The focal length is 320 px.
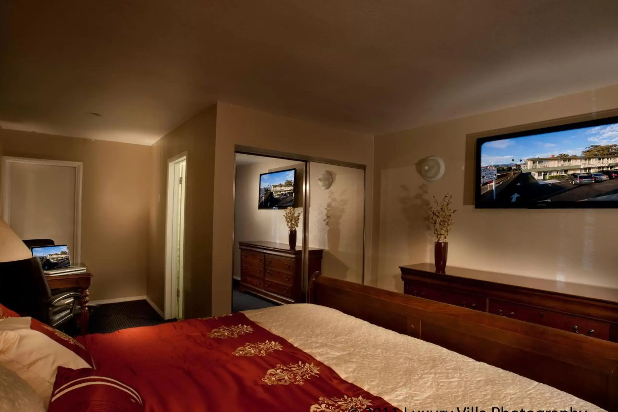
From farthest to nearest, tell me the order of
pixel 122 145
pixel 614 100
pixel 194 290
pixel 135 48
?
pixel 122 145 > pixel 194 290 > pixel 614 100 > pixel 135 48

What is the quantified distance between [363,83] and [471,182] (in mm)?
1615

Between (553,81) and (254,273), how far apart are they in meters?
3.26

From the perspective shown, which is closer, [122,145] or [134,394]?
[134,394]

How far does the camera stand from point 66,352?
3.61ft

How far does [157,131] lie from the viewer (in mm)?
4164

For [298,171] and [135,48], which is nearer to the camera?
[135,48]

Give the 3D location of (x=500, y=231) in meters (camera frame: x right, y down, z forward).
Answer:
(1.81, 0.25, 3.08)

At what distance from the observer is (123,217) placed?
15.5ft

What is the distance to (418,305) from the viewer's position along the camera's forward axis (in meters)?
1.91

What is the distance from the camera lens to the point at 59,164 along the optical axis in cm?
428

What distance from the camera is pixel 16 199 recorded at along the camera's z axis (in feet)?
13.3

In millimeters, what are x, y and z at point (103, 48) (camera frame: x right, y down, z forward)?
(-1307, -1001, 2005)

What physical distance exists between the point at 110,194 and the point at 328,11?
14.2 ft

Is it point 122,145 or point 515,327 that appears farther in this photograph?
point 122,145

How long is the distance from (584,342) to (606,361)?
0.28 feet

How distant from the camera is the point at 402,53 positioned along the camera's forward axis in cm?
207

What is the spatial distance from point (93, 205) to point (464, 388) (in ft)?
16.4

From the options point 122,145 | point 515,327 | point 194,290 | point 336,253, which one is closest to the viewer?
point 515,327

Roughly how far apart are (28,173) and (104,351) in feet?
13.1

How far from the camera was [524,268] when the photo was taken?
2913mm

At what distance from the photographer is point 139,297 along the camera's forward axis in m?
4.81

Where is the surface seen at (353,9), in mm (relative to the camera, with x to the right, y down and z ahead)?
(219, -986, 1631)
